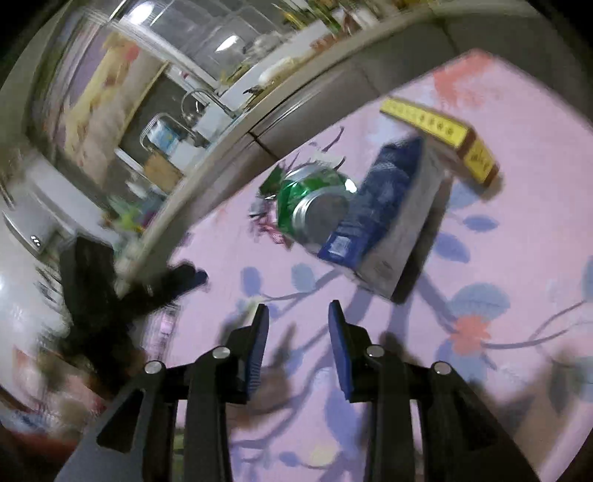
1. How far would I have to move to get from pixel (x=420, y=127) to pixel (x=400, y=97) in a straight line?
(A) 33.5 cm
(B) 21.6 cm
(B) 21.6 cm
2. How far would I have to move to get from pixel (x=365, y=208) to pixel (x=442, y=97) in a straight line?
(A) 154.0 cm
(B) 26.1 cm
(C) 47.2 cm
(D) 85.2 cm
(B) 26.1 cm
3. How far would I have to move to get from pixel (x=368, y=155) to pixel (x=248, y=187) in a straight line?
(A) 8.7 cm
(B) 4.2 cm
(C) 37.5 cm
(D) 18.0 cm
(C) 37.5 cm
4. What's the z-distance of pixel (x=420, y=127) from the camera?
(A) 16.0 cm
(B) 7.9 cm
(C) 3.9 cm
(A) 16.0 cm
5. When you look at this photo, can you tell me which of the two, pixel (x=365, y=208) or pixel (x=248, y=187), is positioned farther away from the camera that took it?
(A) pixel (x=365, y=208)
(B) pixel (x=248, y=187)
(B) pixel (x=248, y=187)
